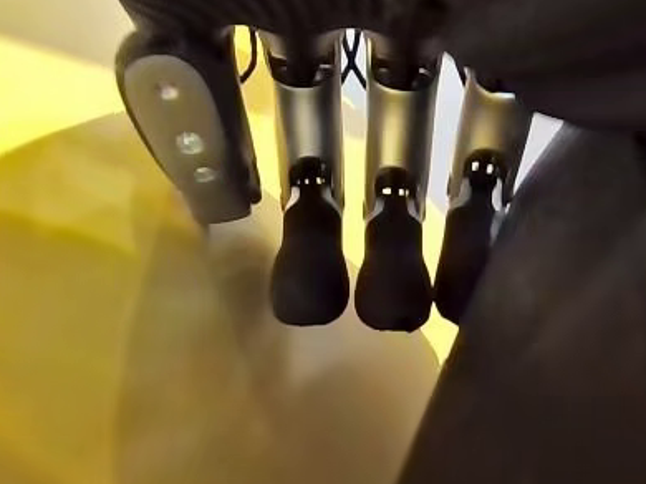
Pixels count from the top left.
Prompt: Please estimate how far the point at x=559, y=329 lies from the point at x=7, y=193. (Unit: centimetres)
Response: approx. 11.6 centimetres

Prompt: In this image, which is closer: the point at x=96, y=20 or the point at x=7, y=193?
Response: the point at x=7, y=193

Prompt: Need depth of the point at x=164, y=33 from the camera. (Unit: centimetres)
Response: approx. 9.0 centimetres

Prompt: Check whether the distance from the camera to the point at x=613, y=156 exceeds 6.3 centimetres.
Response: yes

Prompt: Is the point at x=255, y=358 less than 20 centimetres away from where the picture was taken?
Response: yes

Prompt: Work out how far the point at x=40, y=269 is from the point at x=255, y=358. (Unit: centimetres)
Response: approx. 6.0 centimetres

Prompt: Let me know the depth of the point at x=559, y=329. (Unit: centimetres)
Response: approx. 7.5 centimetres

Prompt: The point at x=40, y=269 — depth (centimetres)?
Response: approx. 11.5 centimetres

